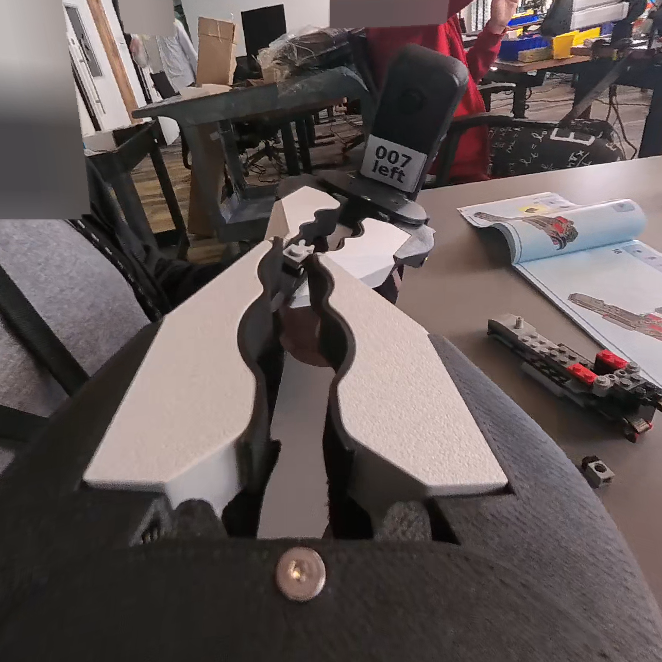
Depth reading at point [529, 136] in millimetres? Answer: Roughly 1167 millimeters
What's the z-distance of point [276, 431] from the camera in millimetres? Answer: Roughly 312 millimeters
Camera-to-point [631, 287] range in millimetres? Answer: Roughly 382 millimeters
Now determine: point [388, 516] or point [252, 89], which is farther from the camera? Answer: Point [252, 89]
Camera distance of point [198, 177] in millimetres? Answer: Roughly 1936 millimeters
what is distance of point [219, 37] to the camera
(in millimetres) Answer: Roughly 2211 millimeters
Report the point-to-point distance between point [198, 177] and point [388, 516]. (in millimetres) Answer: Roughly 2140 millimeters
